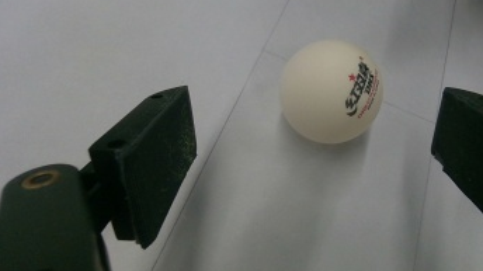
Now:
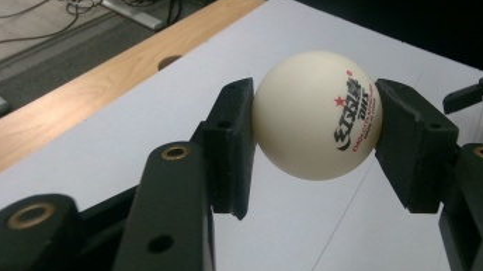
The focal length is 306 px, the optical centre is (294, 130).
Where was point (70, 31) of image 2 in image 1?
out of view
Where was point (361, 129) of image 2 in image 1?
moved
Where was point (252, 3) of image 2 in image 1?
out of view
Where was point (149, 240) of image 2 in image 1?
on the gripper
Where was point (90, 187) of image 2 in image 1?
out of view
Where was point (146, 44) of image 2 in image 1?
out of view
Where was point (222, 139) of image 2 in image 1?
on the gripper
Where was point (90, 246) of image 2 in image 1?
on the gripper
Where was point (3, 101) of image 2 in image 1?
out of view
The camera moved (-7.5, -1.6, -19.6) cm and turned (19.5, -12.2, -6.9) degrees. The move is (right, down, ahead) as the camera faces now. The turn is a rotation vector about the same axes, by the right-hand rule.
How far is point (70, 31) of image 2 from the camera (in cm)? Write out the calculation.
Same point in image 1: out of view, so can't triangulate
Depth by eye ≈ 162.3 cm
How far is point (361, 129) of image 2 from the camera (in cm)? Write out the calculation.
Same point in image 1: it moved, so can't triangulate
Depth by eye ≈ 9.8 cm
